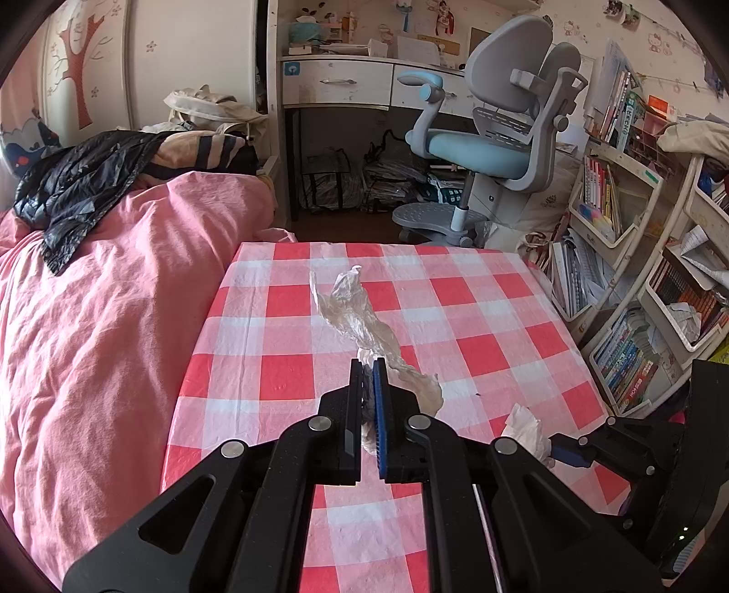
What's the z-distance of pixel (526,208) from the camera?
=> 31.6 in
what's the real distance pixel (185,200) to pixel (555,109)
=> 32.2 in
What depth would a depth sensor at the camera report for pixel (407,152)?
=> 54.5 in
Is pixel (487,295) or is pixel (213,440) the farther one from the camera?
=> Pixel (487,295)
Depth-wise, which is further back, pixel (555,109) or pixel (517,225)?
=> Pixel (517,225)
